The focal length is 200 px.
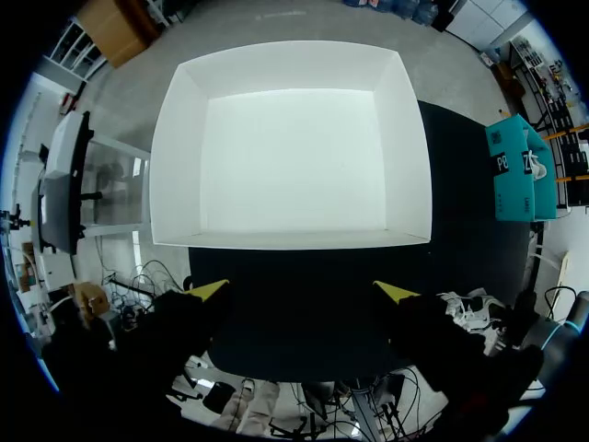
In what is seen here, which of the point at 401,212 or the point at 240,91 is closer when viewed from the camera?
the point at 401,212

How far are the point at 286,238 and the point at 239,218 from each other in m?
0.115

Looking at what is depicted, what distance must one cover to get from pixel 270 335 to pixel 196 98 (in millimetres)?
517

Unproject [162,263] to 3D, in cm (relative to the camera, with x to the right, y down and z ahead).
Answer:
(-102.9, 36.5, 113.5)

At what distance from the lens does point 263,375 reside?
0.357 metres

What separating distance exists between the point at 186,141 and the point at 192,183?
81 millimetres

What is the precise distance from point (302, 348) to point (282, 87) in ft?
1.839

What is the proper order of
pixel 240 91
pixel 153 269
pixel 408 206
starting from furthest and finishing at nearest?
1. pixel 153 269
2. pixel 240 91
3. pixel 408 206

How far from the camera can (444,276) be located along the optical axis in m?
0.352

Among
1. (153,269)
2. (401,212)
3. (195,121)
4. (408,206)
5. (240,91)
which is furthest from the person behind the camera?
(153,269)

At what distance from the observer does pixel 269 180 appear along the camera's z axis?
0.346 m

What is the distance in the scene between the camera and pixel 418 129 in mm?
211

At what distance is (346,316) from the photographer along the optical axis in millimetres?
353

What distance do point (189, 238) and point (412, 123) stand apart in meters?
0.376

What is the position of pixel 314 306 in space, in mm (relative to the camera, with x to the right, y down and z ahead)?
(26, 181, 353)

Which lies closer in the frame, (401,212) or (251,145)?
(401,212)

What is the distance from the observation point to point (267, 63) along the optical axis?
0.263 metres

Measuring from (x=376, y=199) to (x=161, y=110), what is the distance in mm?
404

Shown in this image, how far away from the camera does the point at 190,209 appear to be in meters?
0.311

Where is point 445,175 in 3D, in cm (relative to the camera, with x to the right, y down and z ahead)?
(33.4, -9.1, 35.0)

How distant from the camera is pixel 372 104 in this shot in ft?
1.124

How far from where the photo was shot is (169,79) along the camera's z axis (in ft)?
3.743

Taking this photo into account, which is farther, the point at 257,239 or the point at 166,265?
the point at 166,265
